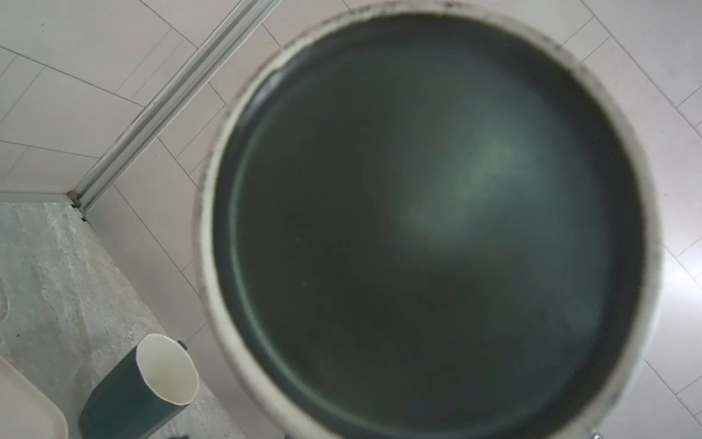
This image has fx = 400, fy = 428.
**What's the 3D distance the surface at (92, 365) to the surface at (165, 163)? No need to be exact. Answer in a sentence.**
The distance of the surface at (92, 365) from the surface at (165, 163) is about 342 mm.

**Measure how far the surface at (114, 114) and the surface at (648, 59) are from each other. No need to be exact. Answer in a sentence.**
The distance from the surface at (114, 114) to the surface at (648, 59) is 849 mm.

**Which one's nearer, the surface at (76, 152) or the surface at (29, 419)? Answer in a sentence.**
In the comparison between the surface at (76, 152) and the surface at (29, 419), the closer to the camera is the surface at (29, 419).

